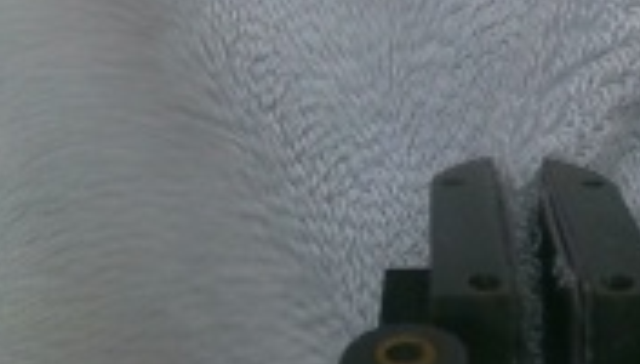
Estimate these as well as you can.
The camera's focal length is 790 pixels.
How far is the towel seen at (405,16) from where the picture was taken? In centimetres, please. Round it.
approximately 15 centimetres
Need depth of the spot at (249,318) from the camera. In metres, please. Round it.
approximately 0.13 metres
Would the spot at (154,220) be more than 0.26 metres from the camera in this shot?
no
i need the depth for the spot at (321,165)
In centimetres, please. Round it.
approximately 13 centimetres
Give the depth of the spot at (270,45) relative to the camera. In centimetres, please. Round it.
approximately 15 centimetres
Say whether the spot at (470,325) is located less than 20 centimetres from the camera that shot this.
yes
